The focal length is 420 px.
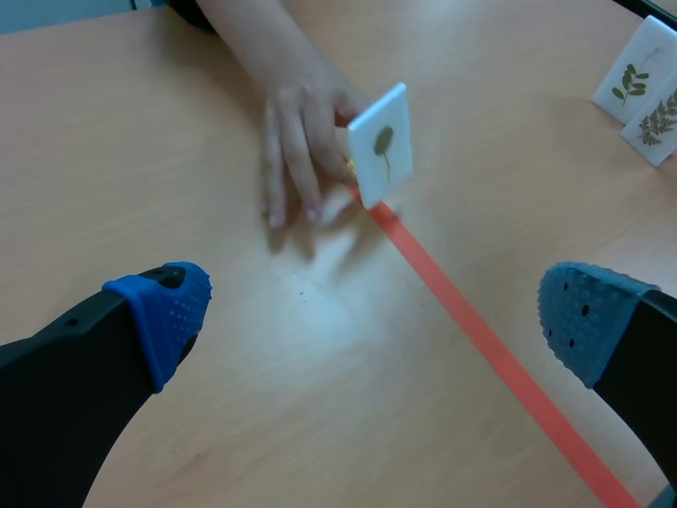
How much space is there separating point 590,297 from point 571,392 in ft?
0.799

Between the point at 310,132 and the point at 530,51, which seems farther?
the point at 530,51

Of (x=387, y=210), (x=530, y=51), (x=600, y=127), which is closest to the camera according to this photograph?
(x=387, y=210)

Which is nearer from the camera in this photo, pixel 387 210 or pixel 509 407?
pixel 509 407

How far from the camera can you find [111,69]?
16.50 inches

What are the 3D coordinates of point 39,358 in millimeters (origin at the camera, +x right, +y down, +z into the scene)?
(-46, 15, 63)

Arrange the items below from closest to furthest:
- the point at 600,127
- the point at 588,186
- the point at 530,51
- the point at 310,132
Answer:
the point at 310,132
the point at 588,186
the point at 600,127
the point at 530,51

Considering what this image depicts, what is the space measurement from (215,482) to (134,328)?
200 millimetres

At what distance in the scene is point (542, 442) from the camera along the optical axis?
0.272 m

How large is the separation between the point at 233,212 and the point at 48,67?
0.870 feet

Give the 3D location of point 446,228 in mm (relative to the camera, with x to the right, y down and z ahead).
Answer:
(89, -29, 355)

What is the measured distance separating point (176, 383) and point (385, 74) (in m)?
0.372

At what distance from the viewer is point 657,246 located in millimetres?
366

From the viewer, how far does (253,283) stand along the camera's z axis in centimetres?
31.3

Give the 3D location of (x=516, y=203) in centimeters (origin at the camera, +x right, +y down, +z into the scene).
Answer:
(15.8, -5.3, 37.6)

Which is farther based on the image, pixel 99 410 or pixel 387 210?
pixel 387 210

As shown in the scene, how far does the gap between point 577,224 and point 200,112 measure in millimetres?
365

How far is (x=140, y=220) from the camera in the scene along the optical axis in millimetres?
332

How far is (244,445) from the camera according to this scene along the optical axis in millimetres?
256

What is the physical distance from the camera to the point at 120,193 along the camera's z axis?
34.4 cm

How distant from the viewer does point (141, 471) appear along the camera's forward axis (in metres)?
0.244

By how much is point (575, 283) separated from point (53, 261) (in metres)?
0.343

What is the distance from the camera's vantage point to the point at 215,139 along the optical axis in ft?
1.257
